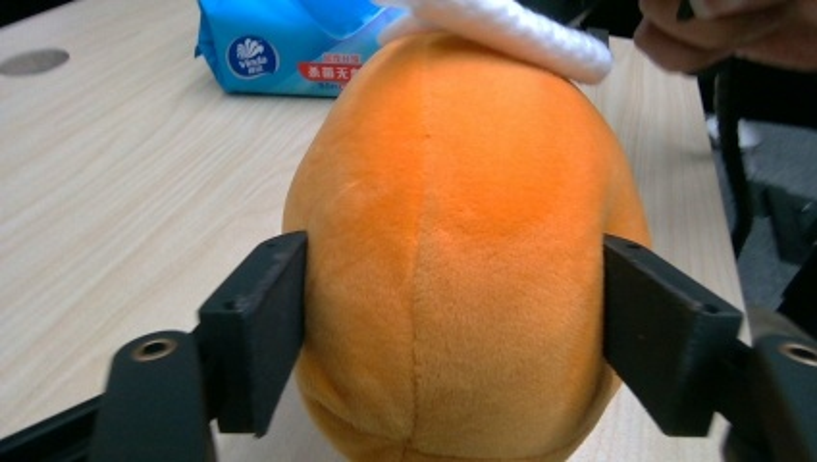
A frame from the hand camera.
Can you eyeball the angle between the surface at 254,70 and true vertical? 3 degrees
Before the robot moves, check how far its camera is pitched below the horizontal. 48 degrees
